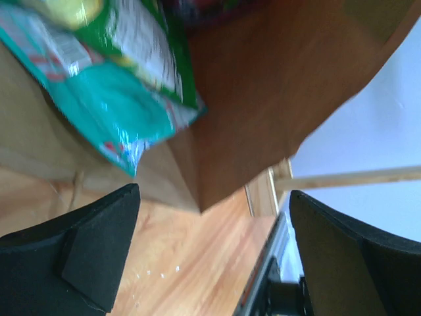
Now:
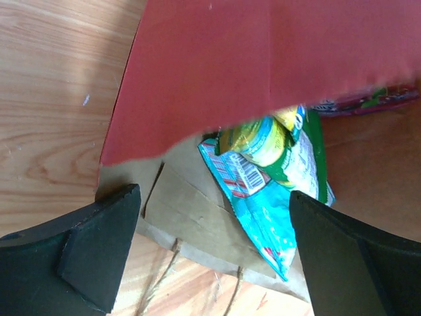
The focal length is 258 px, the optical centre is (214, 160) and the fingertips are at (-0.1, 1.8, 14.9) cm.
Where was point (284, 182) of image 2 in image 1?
[118, 58]
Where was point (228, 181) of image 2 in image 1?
[36, 58]
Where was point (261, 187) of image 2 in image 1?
[86, 67]
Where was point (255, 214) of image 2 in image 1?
[82, 100]
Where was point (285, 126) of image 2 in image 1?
out of view
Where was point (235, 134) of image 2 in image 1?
out of view
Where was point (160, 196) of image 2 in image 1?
out of view
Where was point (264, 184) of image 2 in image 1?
[90, 63]
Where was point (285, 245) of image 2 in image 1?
[127, 136]
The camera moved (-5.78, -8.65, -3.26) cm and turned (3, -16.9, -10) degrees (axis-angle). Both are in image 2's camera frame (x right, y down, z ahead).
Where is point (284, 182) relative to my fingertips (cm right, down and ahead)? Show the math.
In image 1: (118, 58)
Lens distortion: small
Corrected for the turn = (118, 58) rotated by (-3, 16.9, 10) degrees = (215, 71)
Shift in y = 71 - 182 = -111 px
Pixels from centre = 71 - 160 = -89 px
Depth = (focal length × move down - pixels from centre × move ahead) / shift = (258 × (-8.65) - (-89) × (-3.26)) / (-111) = (-2231.7 - 290.14) / (-111) = -2521.84 / (-111) = 22.7 cm
Right of the camera = (x - centre x) × depth / focal length = (284 - 214) × 22.7 / 258 = 6.2 cm
Down from the camera = (y - centre y) × depth / focal length = (182 - 160) × 22.7 / 258 = 1.9 cm
From the fingertips = (right, down, depth) - fingertips = (6.2, 1.9, 22.7) - (-0.1, 1.8, 14.9) = (6.3, 0.1, 7.8) cm
Between the fingers? no
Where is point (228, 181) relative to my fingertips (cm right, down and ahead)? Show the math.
In image 1: (36, 58)
Lens distortion: small
Corrected for the turn = (36, 58) rotated by (-3, 16.9, 10) degrees = (149, 66)
Shift in y = 66 - 181 = -115 px
Pixels from centre = 66 - 160 = -94 px
Depth = (focal length × move down - pixels from centre × move ahead) / shift = (258 × (-8.65) - (-94) × (-3.26)) / (-115) = (-2231.7 - 306.44) / (-115) = -2538.14 / (-115) = 22.1 cm
Right of the camera = (x - centre x) × depth / focal length = (228 - 214) × 22.1 / 258 = 1.2 cm
Down from the camera = (y - centre y) × depth / focal length = (181 - 160) × 22.1 / 258 = 1.8 cm
From the fingertips = (right, down, depth) - fingertips = (1.2, 1.8, 22.1) - (-0.1, 1.8, 14.9) = (1.3, 0.0, 7.2) cm
Between the fingers? no
